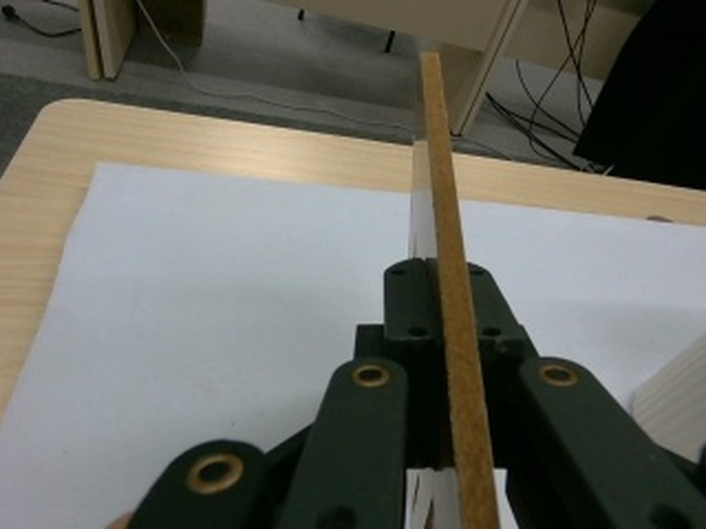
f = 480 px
[request] What's the range from the camera to the spot at pixel [451, 360]? Roughly is fine.
[reply] About 0.07 meters from the camera.
[request] From where this photo was taken, how far away is the spot at pixel [623, 27]? Roughly is fine.
[reply] 1.49 meters or so.
[request] If you stretched a string from the spot at pixel [204, 34] straight to the spot at pixel [671, 223], how long would it be? Roughly is fine.
[reply] roughly 1.88 meters
[request] Estimate the distance that separates the spot at pixel [623, 27] and the spot at pixel [43, 115]. Roughly is fine.
[reply] Looks like 1.72 meters.
